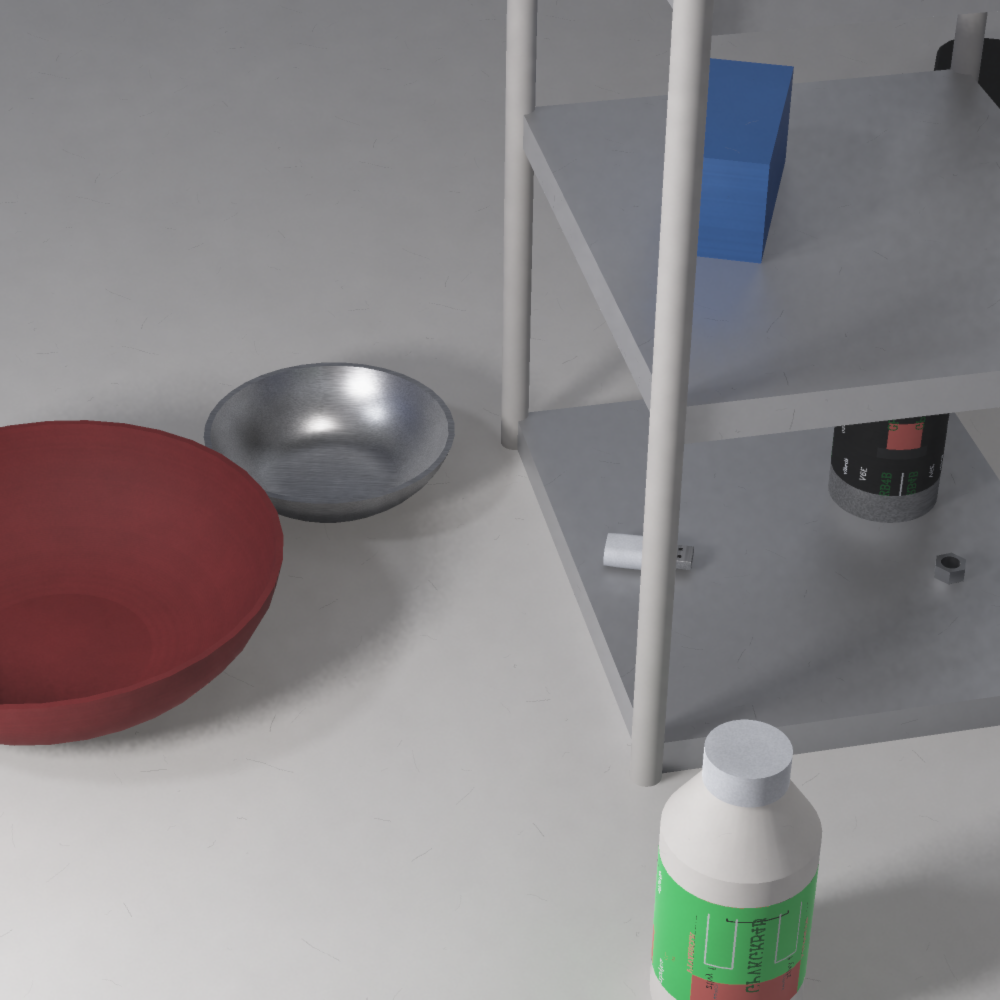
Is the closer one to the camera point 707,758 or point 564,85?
point 707,758

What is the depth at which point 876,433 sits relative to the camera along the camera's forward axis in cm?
107.3

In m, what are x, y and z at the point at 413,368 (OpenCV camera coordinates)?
(-0.044, -0.067, 1.229)

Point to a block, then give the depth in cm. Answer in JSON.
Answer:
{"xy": [742, 157], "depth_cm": 94.3}

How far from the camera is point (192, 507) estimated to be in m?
1.077

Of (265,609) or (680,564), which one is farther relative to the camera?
(680,564)

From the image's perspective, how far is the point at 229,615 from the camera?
3.395 feet

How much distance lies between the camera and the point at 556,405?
1.203 m

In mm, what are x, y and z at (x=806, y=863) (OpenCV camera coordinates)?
(105, 124, 829)

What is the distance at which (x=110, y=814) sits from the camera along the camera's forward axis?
0.963 m

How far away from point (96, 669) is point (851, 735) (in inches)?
12.51

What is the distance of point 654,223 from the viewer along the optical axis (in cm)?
99.0

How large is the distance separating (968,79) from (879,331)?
0.227 meters

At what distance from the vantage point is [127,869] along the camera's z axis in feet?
3.078

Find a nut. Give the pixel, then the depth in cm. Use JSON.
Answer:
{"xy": [949, 568], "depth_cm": 106.0}

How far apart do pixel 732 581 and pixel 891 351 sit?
181mm

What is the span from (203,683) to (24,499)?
167mm

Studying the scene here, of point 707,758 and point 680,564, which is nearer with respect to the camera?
point 707,758

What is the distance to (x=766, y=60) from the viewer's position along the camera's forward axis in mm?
1521
